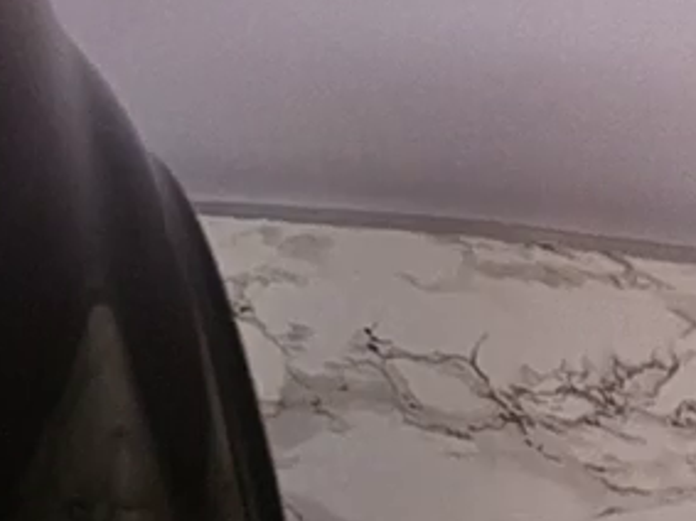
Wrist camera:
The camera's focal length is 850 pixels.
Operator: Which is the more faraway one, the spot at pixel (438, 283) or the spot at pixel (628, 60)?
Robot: spot at pixel (438, 283)
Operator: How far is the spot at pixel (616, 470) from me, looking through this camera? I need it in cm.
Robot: 34.7
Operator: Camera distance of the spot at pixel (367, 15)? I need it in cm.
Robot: 40.1
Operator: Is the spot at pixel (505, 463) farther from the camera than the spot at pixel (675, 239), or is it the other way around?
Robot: spot at pixel (675, 239)
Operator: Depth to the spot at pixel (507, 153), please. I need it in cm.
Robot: 43.2
